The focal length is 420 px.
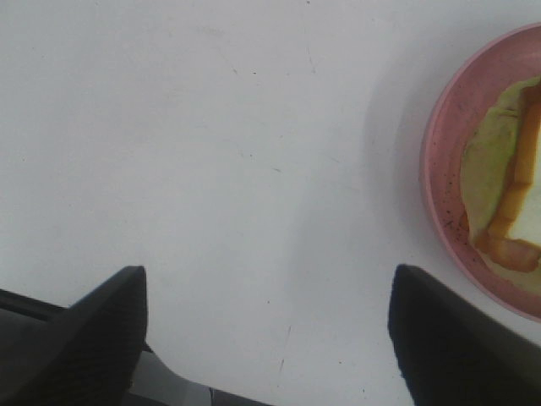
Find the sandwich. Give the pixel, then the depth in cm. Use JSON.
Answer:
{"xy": [507, 199], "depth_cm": 27.3}

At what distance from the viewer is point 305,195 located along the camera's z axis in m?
0.318

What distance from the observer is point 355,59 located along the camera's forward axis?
326 millimetres

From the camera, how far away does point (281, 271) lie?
1.026ft

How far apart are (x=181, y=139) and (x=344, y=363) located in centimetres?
20.4

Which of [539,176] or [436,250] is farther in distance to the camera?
[436,250]

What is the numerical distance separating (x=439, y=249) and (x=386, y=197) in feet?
0.178

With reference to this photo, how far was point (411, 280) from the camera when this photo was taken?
10.6cm

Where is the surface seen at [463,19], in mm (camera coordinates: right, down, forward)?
(150, -128, 329)

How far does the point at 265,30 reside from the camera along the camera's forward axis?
328mm

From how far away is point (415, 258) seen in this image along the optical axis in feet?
1.030

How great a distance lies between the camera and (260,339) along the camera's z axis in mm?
309

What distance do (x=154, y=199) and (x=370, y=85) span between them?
0.186 metres

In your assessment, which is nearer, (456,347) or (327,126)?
(456,347)

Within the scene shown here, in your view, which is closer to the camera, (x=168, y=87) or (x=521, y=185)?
(x=521, y=185)

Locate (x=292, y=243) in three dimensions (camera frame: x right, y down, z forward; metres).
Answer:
(0.016, 0.043, 0.315)

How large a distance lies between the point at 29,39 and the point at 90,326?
0.318 m

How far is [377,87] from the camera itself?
325mm
